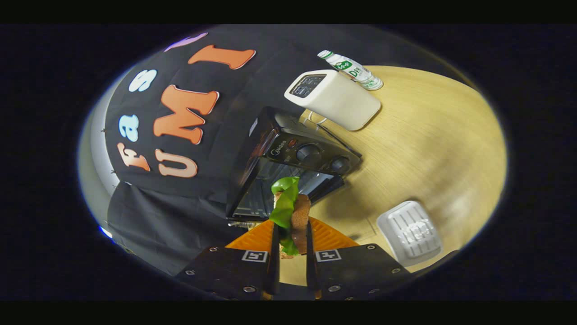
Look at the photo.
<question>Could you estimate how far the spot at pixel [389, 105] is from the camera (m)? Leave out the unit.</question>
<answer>0.228</answer>
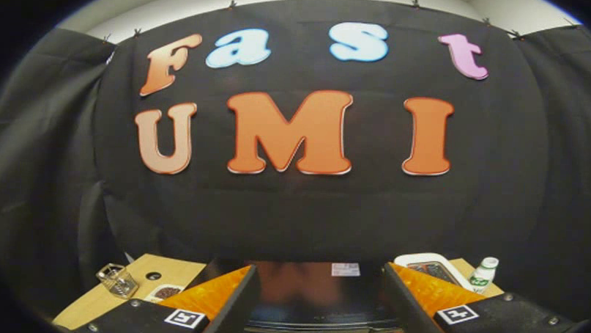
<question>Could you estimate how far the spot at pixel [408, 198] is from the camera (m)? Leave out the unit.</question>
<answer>0.606</answer>
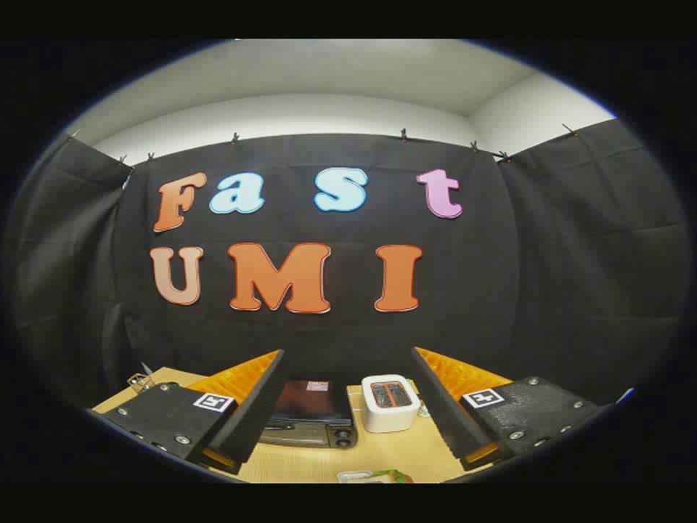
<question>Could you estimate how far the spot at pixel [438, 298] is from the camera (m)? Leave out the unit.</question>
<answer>0.798</answer>
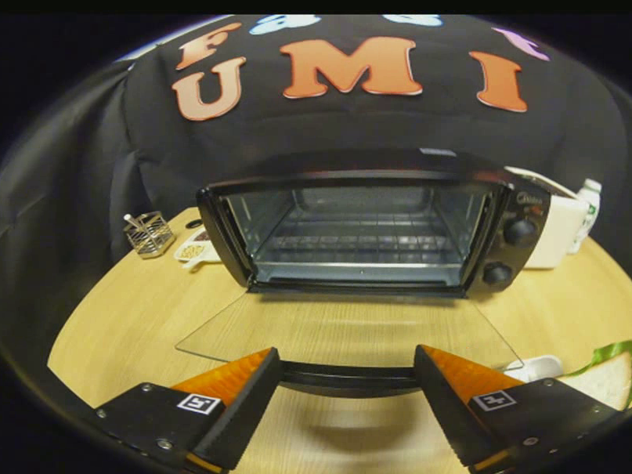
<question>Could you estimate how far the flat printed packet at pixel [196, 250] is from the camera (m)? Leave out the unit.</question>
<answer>0.507</answer>
